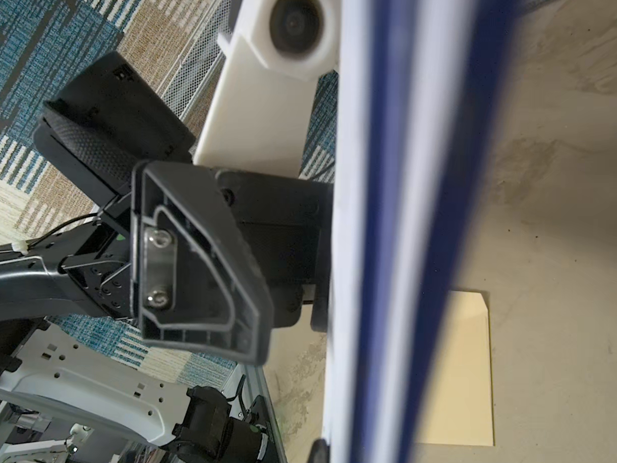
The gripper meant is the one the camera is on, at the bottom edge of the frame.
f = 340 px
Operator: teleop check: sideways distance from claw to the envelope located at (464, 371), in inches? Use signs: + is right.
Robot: 4.9
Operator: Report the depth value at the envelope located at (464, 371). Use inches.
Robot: 12.5
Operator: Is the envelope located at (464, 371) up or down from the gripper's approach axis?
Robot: down
